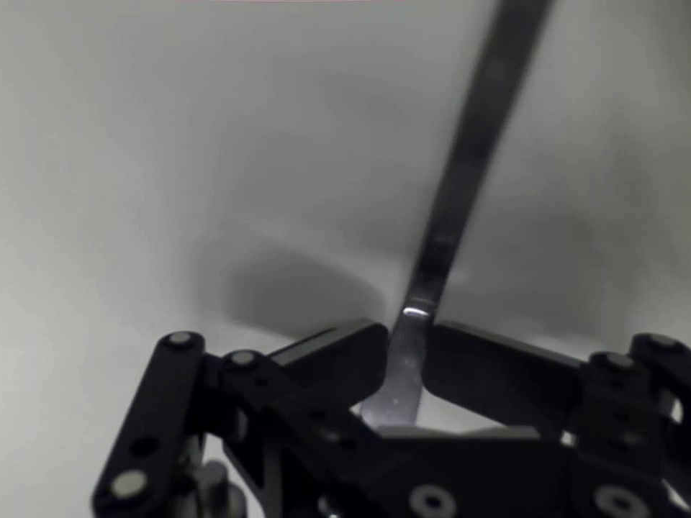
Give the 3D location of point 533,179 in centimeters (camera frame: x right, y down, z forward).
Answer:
(5.0, -2.2, 14.0)

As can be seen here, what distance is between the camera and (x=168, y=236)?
0.136 metres

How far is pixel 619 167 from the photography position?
14.1 centimetres

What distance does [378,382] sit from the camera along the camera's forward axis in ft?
0.482

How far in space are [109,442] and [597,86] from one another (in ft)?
0.573

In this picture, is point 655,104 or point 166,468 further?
point 655,104

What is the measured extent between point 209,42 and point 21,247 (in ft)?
0.261

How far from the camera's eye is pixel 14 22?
0.120 metres

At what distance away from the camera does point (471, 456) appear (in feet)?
0.288

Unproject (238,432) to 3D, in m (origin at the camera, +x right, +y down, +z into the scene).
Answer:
(-0.024, 0.038, 0.108)

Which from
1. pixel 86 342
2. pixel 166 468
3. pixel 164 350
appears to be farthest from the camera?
pixel 86 342

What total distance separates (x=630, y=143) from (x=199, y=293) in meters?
0.125

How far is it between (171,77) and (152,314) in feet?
0.222

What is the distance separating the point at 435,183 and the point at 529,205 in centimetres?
2.7

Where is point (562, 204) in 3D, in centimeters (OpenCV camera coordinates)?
(5.9, -1.5, 14.2)

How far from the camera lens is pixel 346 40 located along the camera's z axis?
5.03 inches

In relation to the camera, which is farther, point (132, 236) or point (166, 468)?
point (132, 236)

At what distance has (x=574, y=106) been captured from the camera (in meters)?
0.136

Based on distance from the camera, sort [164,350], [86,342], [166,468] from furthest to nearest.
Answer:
[86,342] → [164,350] → [166,468]

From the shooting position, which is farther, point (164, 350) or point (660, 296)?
point (660, 296)

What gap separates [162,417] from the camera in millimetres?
94

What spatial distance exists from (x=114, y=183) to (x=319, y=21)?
7.0cm

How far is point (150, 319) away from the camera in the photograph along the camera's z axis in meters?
0.142
